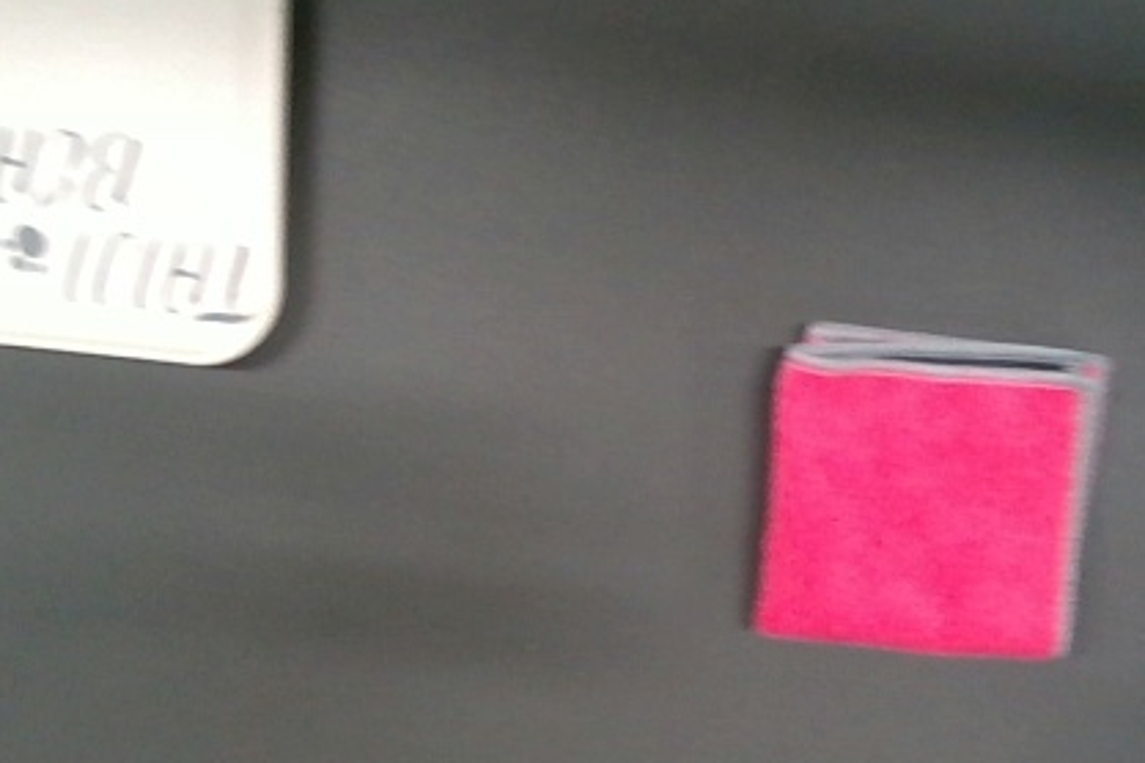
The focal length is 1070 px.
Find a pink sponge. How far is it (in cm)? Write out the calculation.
Pixel: (929, 489)
Edges: (771, 477), (1082, 512)
Size in the image = sqrt((1082 - 771)**2 + (512 - 477)**2) = 313 px
Real size ~ 11.9 cm
Distance from the camera = focal length * real size / size in the image = 1070 * 11.9 / 313 = 40.7 cm
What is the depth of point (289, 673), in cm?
45.3
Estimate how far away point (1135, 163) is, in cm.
39.0
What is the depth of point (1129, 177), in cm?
39.1
